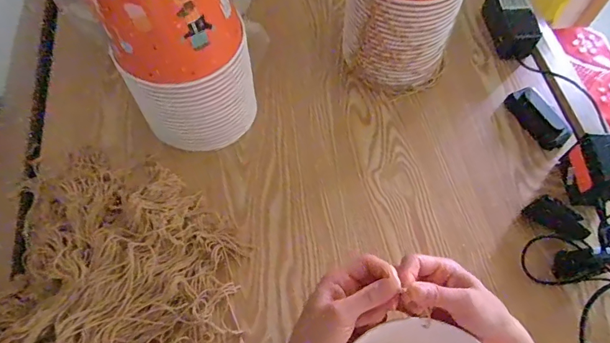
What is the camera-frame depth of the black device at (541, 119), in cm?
61.1
